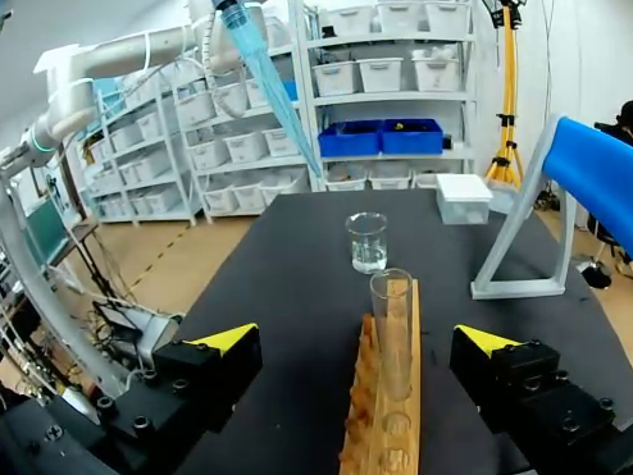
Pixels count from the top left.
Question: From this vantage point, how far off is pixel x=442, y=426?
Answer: Around 0.20 meters.

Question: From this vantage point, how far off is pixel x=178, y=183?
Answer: Around 2.35 meters.

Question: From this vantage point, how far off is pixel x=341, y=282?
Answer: Around 0.43 meters.

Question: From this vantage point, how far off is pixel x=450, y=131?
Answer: Around 1.97 meters.

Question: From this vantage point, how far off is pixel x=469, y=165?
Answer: Around 1.81 meters.

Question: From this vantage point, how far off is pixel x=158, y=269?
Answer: Around 2.02 meters.

